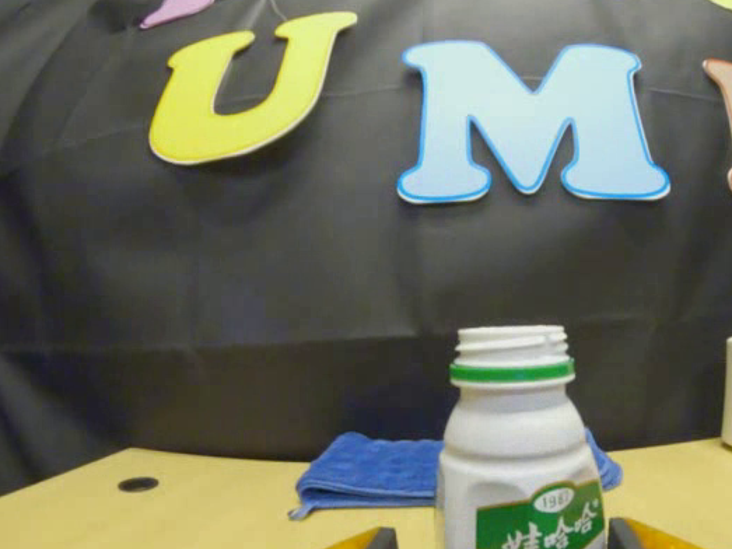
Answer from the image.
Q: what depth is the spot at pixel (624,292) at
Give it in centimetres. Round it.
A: About 50cm.
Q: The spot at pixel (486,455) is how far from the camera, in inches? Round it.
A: About 4in.
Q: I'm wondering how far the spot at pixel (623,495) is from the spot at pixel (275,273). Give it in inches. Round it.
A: About 20in.
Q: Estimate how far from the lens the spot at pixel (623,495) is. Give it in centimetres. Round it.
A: About 33cm.
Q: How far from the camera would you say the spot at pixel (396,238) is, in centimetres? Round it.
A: About 56cm.
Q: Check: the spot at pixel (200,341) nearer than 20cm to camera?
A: No.
